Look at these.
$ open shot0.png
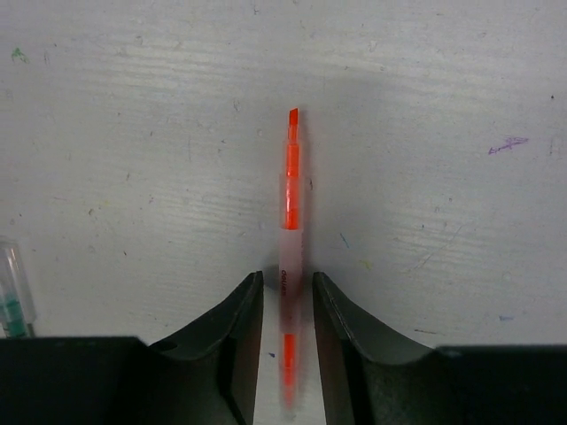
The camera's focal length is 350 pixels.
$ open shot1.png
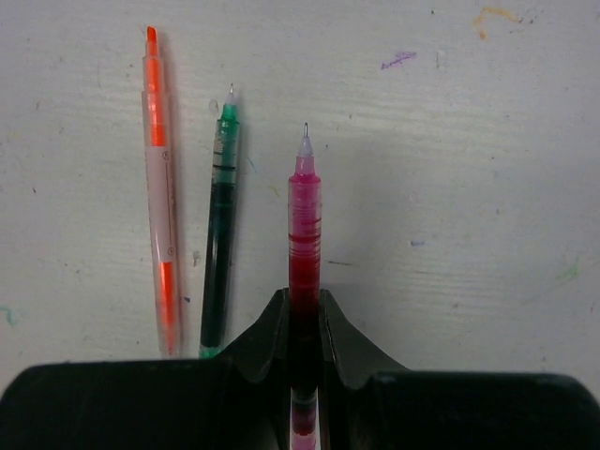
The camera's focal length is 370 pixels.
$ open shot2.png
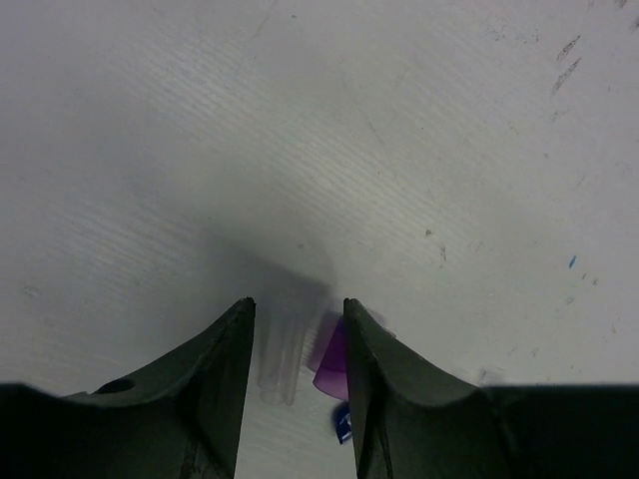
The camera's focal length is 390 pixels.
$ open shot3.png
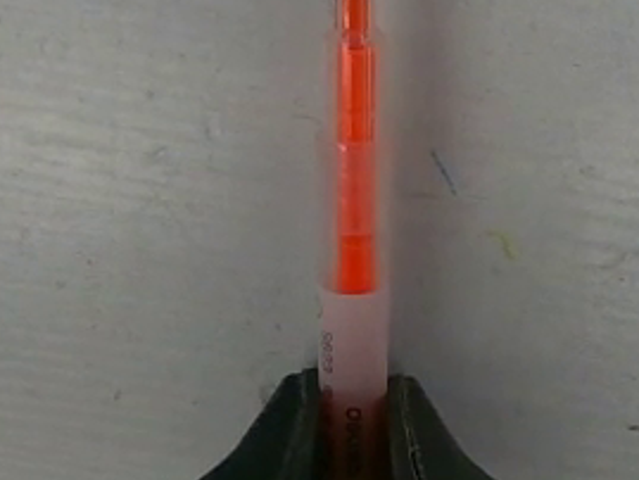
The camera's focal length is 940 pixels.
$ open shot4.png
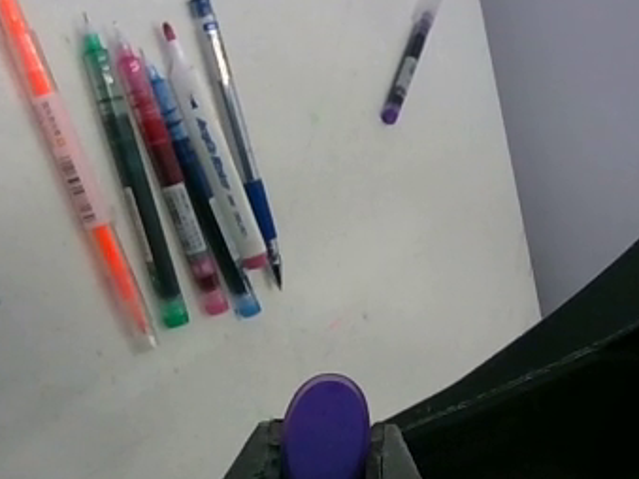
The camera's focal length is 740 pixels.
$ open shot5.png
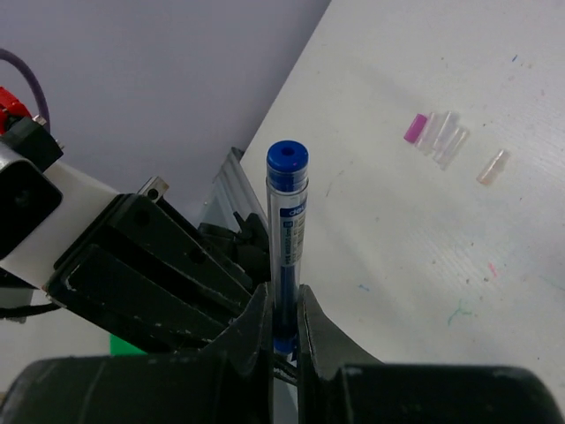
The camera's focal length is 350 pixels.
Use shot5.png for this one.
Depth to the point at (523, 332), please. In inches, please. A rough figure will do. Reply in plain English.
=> The depth of the point at (523, 332) is 11 in.
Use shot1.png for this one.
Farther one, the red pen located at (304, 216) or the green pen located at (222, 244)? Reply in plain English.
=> Of the two, the red pen located at (304, 216) and the green pen located at (222, 244), the farther is the green pen.
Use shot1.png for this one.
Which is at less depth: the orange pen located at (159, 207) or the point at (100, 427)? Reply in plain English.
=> Weighing the orange pen located at (159, 207) against the point at (100, 427) for camera distance, the nearer is the point at (100, 427).
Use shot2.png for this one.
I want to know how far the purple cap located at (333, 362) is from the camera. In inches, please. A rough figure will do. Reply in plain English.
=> The photo places the purple cap located at (333, 362) at a depth of 6 in.
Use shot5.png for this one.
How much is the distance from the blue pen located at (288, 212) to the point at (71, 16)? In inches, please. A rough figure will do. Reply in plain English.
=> A straight line from the blue pen located at (288, 212) to the point at (71, 16) would be 23 in long.
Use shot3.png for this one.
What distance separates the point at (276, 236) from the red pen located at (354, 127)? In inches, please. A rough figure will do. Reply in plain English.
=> A string stretched from the point at (276, 236) to the red pen located at (354, 127) would measure 1 in.
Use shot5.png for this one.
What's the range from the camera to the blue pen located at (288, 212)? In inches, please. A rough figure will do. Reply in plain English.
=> The distance from the camera to the blue pen located at (288, 212) comes out to 4 in.
